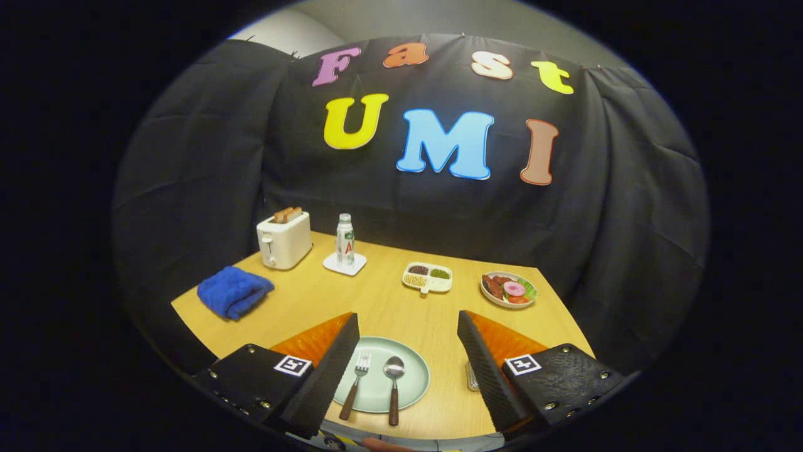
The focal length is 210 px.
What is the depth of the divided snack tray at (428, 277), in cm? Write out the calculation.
Real size ~ 16.2 cm
Edges: (402, 275), (451, 283)
Apparent size = sqrt((451 - 402)**2 + (283 - 275)**2) = 50 px
Distance from the camera = focal length * real size / apparent size = 210 * 16.2 / 50 = 68.0 cm
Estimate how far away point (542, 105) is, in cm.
56.9
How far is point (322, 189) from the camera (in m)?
0.93
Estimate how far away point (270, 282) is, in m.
0.49
